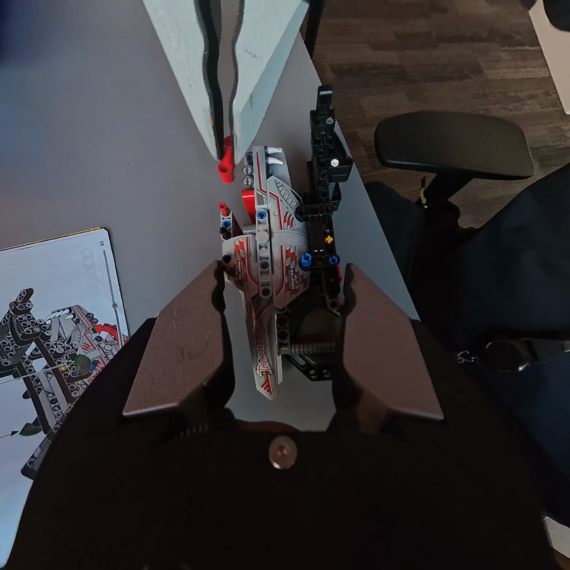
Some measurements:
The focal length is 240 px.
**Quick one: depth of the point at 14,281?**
Depth: 16.9 centimetres.

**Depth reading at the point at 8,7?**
The depth is 22.8 centimetres.

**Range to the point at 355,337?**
About 8.2 centimetres.

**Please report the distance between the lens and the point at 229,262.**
14.4 centimetres, roughly.

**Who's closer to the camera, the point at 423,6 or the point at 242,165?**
Looks like the point at 242,165.

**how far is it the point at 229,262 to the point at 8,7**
~35.0 centimetres

